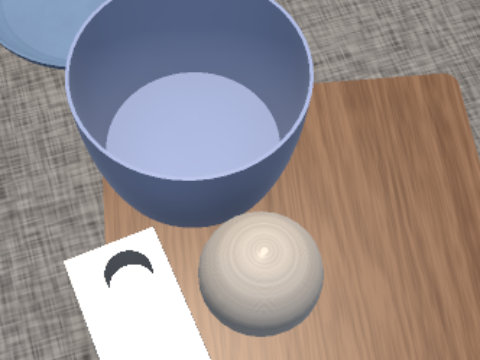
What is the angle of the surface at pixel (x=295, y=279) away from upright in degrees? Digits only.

52

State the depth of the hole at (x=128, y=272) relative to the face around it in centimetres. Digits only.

2.3

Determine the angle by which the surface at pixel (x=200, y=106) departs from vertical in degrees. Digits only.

90

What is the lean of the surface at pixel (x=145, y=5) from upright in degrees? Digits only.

2

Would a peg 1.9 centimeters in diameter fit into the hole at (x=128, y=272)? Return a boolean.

true

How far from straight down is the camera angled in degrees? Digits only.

28

